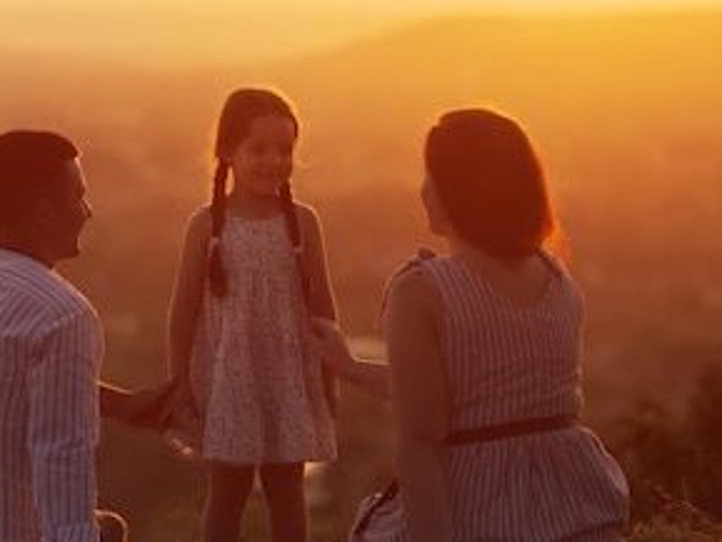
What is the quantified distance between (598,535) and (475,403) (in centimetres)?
55

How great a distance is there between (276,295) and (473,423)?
52.1 inches

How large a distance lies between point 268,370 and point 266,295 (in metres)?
0.27

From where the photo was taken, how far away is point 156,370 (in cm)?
5642

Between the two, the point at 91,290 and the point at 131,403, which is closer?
the point at 131,403

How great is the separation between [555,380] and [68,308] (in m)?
1.47

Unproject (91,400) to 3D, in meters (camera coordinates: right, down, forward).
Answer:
(-0.77, 0.37, 5.51)

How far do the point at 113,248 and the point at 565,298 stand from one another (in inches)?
2823

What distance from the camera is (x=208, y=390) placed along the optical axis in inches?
270

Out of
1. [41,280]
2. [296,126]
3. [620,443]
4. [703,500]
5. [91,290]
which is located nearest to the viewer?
[41,280]

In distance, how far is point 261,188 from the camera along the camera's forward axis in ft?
22.1

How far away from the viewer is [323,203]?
68.1 m

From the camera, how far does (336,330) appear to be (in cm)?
645

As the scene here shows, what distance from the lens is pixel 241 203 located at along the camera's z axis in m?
6.87

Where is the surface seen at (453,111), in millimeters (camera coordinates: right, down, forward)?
(267, -465, 5661)

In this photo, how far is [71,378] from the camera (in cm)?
548

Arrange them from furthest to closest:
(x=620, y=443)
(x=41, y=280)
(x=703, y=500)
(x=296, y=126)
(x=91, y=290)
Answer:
(x=91, y=290)
(x=620, y=443)
(x=703, y=500)
(x=296, y=126)
(x=41, y=280)

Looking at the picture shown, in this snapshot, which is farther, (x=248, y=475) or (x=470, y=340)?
(x=248, y=475)

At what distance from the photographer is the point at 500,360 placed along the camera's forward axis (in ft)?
18.7

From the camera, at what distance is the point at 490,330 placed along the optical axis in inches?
224

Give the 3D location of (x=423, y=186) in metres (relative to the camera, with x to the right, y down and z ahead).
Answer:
(0.18, -0.25, 5.73)

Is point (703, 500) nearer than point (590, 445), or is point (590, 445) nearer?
point (590, 445)

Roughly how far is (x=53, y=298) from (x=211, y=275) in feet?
4.52
